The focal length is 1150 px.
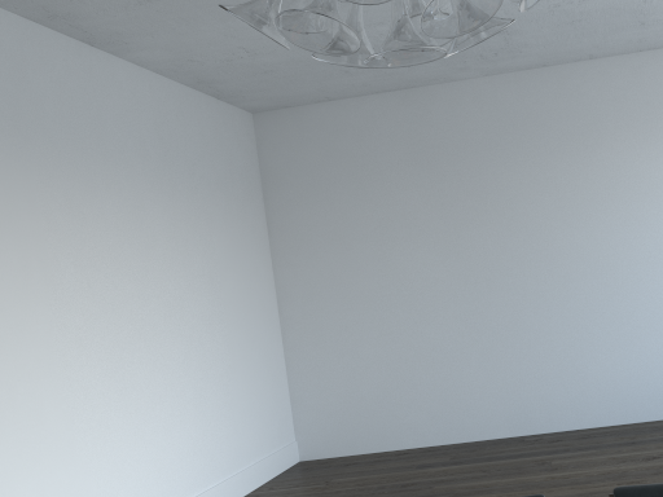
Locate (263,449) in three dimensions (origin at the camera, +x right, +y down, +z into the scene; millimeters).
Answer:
(-562, 1681, 9659)

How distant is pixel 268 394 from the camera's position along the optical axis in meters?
10.0

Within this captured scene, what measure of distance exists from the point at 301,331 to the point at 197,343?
2.14 metres

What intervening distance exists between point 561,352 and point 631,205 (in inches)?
56.6

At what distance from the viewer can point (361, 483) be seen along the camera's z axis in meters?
8.78

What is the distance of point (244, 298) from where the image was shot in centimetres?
973

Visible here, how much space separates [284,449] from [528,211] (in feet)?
9.89

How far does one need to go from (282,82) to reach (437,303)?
2431mm

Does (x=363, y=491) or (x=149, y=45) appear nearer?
(x=149, y=45)

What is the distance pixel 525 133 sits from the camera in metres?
10.1

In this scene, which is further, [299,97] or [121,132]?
[299,97]

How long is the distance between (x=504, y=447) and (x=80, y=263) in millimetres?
4237

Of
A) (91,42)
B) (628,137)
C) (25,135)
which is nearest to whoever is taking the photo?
(25,135)

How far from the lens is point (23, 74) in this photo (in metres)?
6.60

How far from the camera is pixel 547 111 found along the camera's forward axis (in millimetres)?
10062

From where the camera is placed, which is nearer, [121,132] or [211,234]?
[121,132]

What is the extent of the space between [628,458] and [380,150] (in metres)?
3.75

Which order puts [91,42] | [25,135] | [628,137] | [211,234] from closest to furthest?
[25,135]
[91,42]
[211,234]
[628,137]

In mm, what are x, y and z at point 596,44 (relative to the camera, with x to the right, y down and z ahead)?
(2178, -1682, 9330)

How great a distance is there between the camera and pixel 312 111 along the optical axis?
10574 millimetres

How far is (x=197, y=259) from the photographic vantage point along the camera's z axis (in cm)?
880

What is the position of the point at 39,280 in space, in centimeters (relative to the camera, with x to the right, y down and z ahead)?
(-157, 17, 642)

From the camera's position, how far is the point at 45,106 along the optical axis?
6.80 metres
